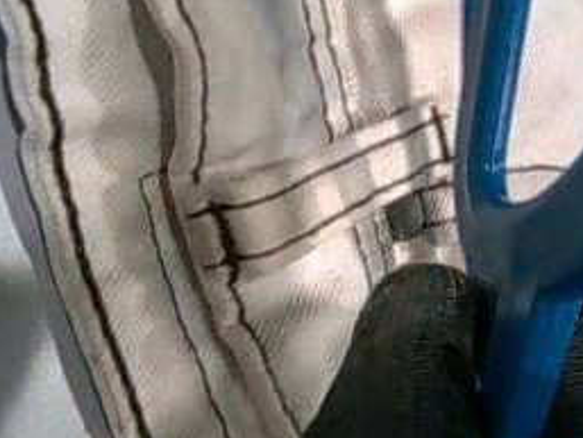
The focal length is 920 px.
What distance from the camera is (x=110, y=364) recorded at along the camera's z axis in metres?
0.12

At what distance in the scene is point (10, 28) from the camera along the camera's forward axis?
11.2 centimetres

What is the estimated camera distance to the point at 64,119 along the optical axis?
115mm

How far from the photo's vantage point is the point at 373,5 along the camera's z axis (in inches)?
5.89

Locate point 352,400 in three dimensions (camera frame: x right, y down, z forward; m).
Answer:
(0.005, 0.013, 0.068)

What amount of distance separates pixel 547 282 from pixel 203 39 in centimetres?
7.5

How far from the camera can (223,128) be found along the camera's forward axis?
12.6 cm

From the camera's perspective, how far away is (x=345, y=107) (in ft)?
0.48

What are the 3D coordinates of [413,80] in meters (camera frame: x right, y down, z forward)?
(0.021, -0.023, 0.155)

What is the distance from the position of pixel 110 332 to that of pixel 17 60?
3.5 centimetres

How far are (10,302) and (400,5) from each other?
0.258 feet

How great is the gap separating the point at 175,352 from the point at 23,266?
0.02 meters

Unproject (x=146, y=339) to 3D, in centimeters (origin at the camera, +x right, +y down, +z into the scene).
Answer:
(-1.9, 1.5, 12.2)

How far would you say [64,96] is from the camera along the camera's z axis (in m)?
0.12

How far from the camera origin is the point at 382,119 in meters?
0.15

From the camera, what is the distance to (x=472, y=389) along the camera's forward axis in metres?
0.07
